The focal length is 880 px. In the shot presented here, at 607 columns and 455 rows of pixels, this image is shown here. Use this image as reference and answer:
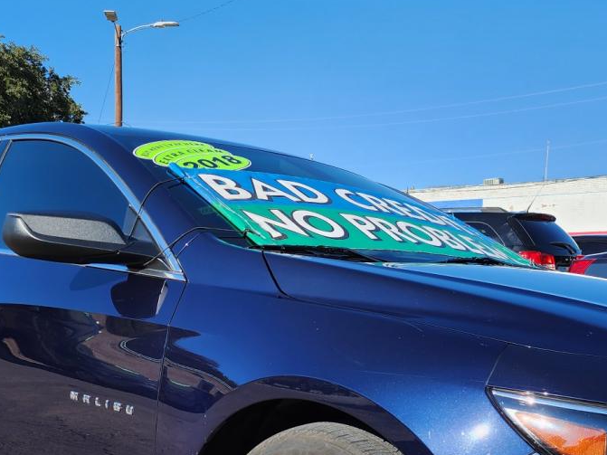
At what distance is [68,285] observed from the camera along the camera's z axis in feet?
8.21

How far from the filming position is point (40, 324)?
8.24 feet

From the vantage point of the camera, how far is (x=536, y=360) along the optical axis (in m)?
1.61

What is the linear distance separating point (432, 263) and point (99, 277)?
36.0 inches

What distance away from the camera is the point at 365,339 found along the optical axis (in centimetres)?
181

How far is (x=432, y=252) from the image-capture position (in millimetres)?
2684

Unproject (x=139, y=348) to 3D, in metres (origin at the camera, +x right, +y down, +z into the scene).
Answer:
(-0.40, 0.30, 2.20)

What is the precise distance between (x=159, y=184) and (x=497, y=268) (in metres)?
0.99

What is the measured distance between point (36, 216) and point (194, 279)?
0.47 m

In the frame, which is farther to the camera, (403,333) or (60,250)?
(60,250)

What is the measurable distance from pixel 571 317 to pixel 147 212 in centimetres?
122

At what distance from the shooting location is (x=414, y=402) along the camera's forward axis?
1654 mm

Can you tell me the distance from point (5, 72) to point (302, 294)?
2956 cm

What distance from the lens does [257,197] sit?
8.60 ft

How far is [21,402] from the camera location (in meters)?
2.52

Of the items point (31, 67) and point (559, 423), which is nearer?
point (559, 423)

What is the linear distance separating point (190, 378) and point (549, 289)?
0.88m

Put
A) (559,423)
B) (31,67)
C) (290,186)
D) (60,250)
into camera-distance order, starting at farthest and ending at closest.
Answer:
(31,67) > (290,186) > (60,250) > (559,423)

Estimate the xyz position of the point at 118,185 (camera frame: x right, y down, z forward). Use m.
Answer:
(-0.53, -0.11, 2.62)

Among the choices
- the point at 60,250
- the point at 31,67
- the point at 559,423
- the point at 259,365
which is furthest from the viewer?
the point at 31,67

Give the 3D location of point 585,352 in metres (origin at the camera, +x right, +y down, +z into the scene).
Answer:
(0.53, 0.23, 1.62)

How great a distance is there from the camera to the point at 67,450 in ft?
7.72

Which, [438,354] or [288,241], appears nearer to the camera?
[438,354]
